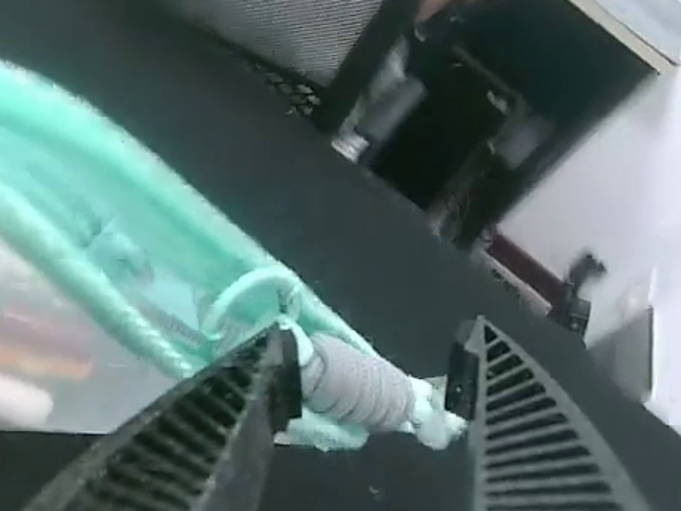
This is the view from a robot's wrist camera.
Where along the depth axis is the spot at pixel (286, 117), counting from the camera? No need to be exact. Around 47 centimetres
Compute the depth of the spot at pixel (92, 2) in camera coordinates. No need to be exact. Around 45 centimetres
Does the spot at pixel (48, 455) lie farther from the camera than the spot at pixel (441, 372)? No
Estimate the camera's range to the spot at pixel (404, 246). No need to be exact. Around 45 centimetres
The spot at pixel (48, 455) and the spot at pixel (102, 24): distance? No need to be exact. Around 30 centimetres
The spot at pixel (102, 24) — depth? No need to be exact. Around 44 centimetres
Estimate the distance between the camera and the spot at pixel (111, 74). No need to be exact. Around 42 centimetres
